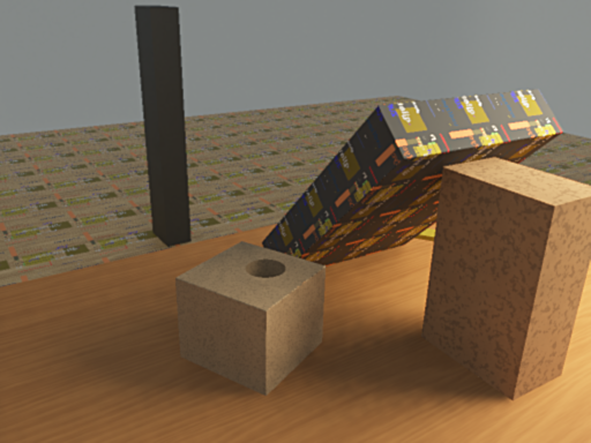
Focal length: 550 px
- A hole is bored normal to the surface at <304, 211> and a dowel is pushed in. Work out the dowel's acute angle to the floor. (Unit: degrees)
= 0
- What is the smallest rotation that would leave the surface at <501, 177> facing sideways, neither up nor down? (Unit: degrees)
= 90
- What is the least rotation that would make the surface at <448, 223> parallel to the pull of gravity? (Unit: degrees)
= 0
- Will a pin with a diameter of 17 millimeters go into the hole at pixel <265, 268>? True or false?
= True.
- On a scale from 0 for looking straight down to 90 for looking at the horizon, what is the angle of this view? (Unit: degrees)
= 68
